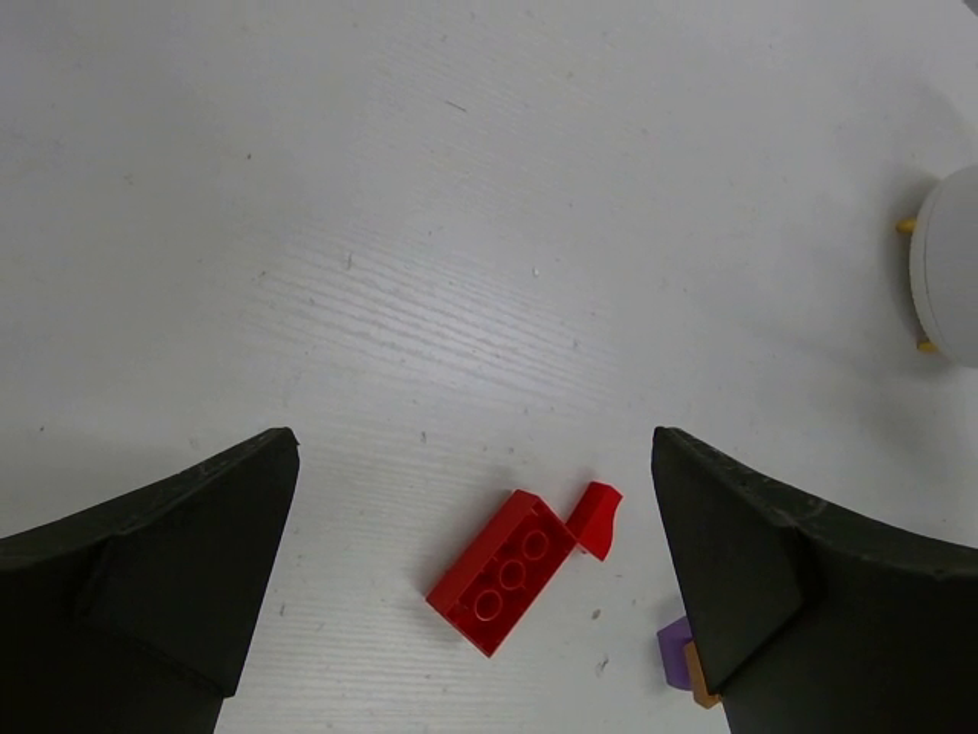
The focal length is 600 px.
[request] If a grasp were aimed at the exact centre of this view, on which side of the purple lego near 674,635 would the gripper close, right or left?
[reply] left
[request] If this image were mirrored top-to-bottom, would the red lego near 494,581 then be to the right or left of the purple lego near 674,635?
[reply] left
